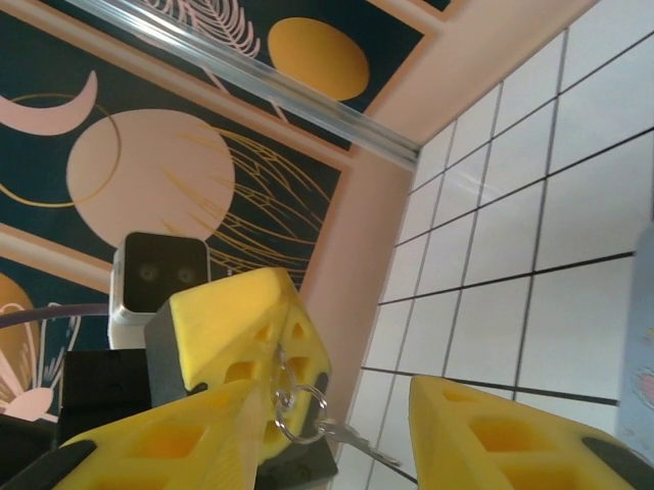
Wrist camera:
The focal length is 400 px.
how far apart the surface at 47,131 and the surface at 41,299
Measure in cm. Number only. 25.7
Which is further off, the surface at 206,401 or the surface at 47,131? surface at 47,131
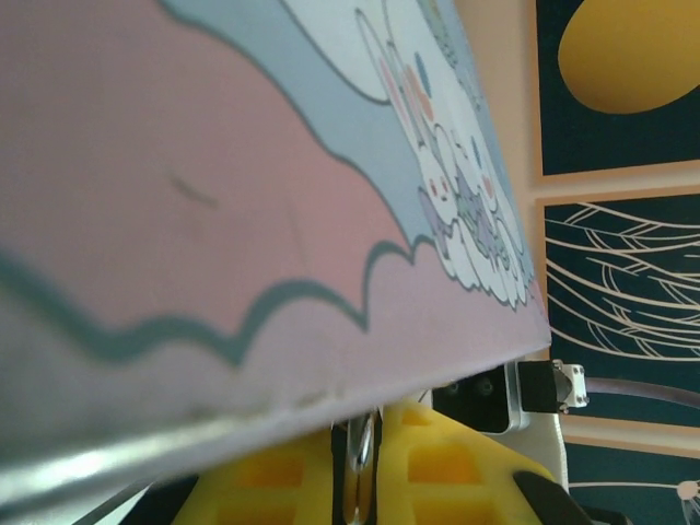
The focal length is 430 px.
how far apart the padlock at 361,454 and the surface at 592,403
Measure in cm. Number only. 66.5
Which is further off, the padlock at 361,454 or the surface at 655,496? surface at 655,496
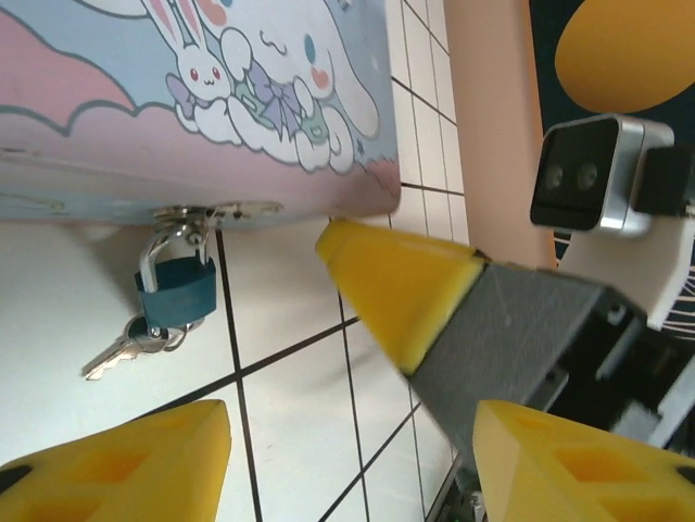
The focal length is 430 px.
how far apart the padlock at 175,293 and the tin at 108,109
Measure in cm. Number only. 8.1
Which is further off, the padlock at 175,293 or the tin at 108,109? padlock
